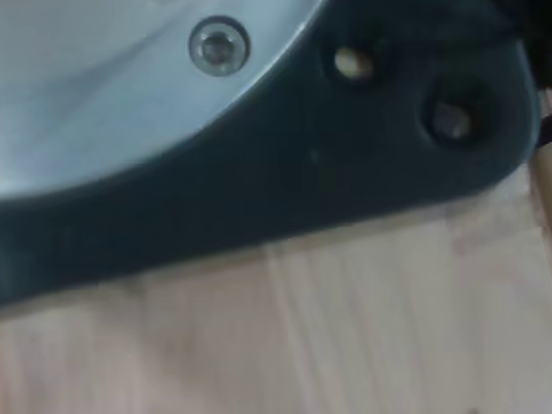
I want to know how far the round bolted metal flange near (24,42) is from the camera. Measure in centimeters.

15.9

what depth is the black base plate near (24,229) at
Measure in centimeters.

17.2

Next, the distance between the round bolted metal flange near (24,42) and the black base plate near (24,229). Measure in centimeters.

2.9

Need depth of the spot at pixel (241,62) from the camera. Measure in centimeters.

17.0

